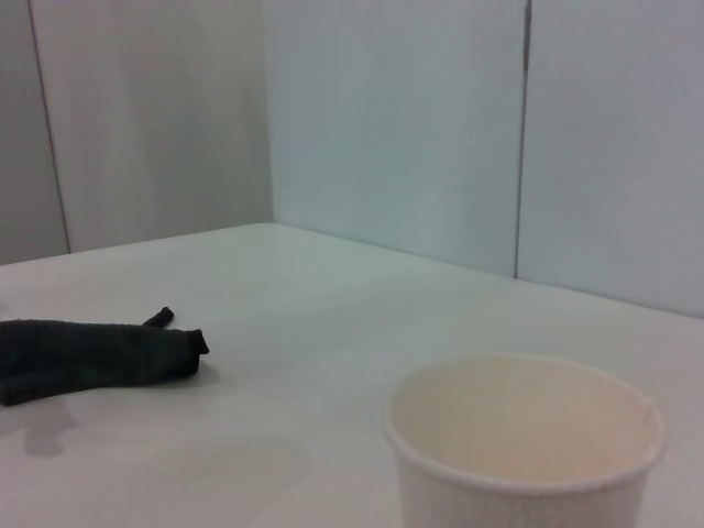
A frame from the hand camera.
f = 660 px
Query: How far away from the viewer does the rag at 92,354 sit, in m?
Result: The distance between the lens and the rag at 92,354 is 0.378m.
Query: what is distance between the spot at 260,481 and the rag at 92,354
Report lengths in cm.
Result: A straight line from the spot at 260,481 to the rag at 92,354 would be 14.3cm long.
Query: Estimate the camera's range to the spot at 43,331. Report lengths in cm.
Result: The spot at 43,331 sits 38.2cm from the camera.
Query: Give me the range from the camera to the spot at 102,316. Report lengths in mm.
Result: The spot at 102,316 sits 515mm from the camera.
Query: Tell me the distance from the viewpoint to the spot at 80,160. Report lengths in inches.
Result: In camera coordinates, the spot at 80,160 has a depth of 58.2in.
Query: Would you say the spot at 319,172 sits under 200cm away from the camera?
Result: Yep
